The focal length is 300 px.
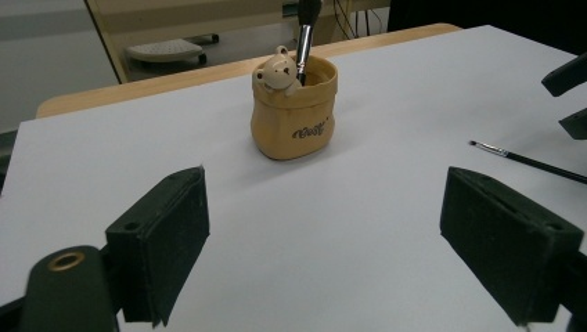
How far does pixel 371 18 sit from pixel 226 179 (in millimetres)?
1994

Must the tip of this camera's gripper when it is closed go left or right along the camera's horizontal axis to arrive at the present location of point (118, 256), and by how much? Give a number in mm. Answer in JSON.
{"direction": "left", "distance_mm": 47}

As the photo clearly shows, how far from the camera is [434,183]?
0.915 ft

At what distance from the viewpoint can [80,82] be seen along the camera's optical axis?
1236mm

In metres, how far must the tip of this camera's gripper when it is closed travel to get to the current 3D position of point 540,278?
0.068

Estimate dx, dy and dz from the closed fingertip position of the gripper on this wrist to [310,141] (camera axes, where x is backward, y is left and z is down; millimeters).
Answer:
(-176, -6, -31)

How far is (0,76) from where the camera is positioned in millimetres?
1097

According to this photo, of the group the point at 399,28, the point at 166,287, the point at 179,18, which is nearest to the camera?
the point at 166,287

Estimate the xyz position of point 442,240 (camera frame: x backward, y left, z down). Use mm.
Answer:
(-233, -115, 58)

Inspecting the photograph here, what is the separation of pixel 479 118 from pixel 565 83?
83 mm

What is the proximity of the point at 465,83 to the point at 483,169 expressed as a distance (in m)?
0.188

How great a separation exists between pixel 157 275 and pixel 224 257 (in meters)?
0.160

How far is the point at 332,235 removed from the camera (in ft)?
0.772

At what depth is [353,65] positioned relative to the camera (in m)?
0.466

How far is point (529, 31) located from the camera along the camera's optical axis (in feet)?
3.773

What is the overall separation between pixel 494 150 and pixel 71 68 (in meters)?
1.457

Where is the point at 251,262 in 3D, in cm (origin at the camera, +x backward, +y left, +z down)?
(-21.8, 3.1, 7.0)

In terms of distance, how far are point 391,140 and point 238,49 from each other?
192.5 cm

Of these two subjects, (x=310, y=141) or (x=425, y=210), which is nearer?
(x=425, y=210)

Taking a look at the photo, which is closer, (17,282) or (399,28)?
(17,282)

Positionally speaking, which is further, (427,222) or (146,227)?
(427,222)

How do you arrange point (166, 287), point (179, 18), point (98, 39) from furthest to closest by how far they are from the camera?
point (179, 18)
point (98, 39)
point (166, 287)

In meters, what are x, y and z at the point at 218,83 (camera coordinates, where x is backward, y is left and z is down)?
(-0.418, 0.106, -0.115)

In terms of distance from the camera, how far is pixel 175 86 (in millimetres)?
448

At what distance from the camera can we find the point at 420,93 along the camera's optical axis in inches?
15.90

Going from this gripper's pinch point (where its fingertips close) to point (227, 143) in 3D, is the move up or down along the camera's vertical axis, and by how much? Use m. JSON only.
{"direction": "up", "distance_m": 0.032}

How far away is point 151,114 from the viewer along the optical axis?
14.19 inches
